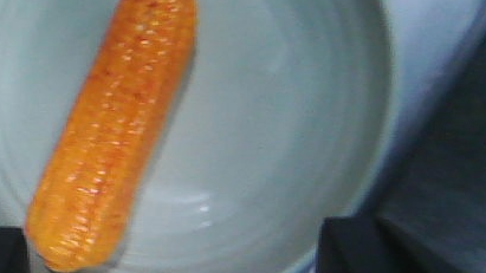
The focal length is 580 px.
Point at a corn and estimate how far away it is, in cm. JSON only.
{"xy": [82, 205], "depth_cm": 22.9}
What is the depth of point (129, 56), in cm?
22.8
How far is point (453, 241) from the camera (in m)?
0.213
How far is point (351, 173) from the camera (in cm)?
23.2
